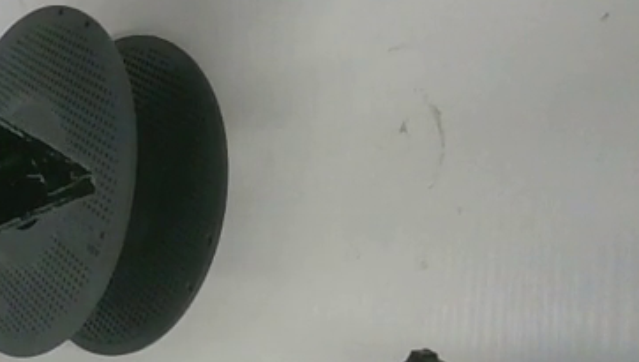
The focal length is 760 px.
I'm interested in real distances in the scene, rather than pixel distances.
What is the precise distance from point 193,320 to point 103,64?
144mm

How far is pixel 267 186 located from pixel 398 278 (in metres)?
0.090

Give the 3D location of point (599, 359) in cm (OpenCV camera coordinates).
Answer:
(9.6, 6.3, 28.2)

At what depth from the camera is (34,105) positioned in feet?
1.383

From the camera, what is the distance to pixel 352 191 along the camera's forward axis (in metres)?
0.359

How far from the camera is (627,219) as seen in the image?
0.285 metres

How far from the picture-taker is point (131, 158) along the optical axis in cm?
35.2

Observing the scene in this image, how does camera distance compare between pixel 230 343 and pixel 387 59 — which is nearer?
pixel 387 59

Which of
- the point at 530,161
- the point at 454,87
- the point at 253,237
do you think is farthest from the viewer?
the point at 253,237

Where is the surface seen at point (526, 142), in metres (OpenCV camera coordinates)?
(0.076, -0.014, 0.312)

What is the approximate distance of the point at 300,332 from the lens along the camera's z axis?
364mm

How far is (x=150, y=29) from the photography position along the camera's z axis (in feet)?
1.538

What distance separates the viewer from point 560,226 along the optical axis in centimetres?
29.9

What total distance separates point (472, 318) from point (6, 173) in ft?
0.619

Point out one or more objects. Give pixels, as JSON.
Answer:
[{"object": "spool", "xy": [96, 209]}]

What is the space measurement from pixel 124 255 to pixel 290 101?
12.9cm

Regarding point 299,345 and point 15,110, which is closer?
point 299,345

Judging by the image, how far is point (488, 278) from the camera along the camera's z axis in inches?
12.30
